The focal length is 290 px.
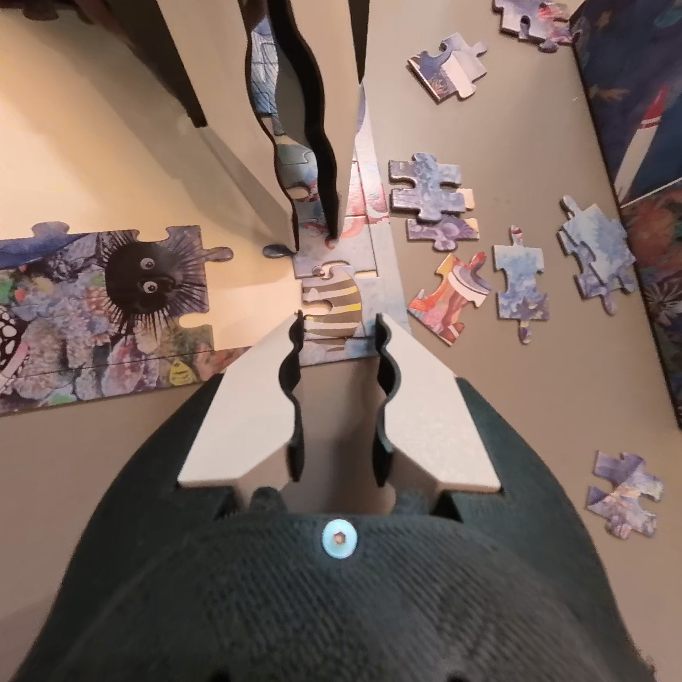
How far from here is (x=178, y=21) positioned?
0.089m

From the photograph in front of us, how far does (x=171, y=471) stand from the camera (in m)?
0.064

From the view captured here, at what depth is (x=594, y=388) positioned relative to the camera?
0.177m

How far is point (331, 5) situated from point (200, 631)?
17.7 centimetres

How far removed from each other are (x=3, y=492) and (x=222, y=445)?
0.139 metres

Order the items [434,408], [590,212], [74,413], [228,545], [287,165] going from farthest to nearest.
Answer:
[590,212] → [287,165] → [74,413] → [434,408] → [228,545]

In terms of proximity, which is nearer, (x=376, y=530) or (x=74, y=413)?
(x=376, y=530)

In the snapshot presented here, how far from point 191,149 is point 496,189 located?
0.188m

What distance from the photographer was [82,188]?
0.149 meters

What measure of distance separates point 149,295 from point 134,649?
0.472ft

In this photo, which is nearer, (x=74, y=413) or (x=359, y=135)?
(x=74, y=413)

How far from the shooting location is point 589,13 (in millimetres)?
199

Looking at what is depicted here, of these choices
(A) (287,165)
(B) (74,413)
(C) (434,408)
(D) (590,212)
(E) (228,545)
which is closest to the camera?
(E) (228,545)

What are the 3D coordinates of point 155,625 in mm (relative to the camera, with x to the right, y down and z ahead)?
(-26, 40, 41)

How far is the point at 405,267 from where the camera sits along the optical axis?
17.1cm

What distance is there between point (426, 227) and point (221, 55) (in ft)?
0.408

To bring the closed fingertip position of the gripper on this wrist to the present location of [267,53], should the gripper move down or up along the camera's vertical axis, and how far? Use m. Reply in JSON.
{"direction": "up", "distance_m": 0.162}

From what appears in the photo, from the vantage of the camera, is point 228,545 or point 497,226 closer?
point 228,545

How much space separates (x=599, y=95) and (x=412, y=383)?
26.6 centimetres

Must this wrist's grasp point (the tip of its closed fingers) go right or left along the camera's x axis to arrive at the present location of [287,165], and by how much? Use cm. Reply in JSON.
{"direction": "left", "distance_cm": 3.1}

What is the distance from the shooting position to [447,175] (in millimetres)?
181

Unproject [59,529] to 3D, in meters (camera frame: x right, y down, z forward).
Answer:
(-0.125, 0.084, 0.127)

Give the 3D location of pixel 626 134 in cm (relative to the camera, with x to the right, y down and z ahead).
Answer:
(18.8, -13.6, 18.9)

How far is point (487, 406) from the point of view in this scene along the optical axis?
0.268ft

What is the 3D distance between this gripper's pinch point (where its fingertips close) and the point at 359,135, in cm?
11.5

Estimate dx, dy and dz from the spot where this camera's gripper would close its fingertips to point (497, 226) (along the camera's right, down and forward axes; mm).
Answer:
(100, -59, 31)

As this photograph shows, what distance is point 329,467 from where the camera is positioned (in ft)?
0.485
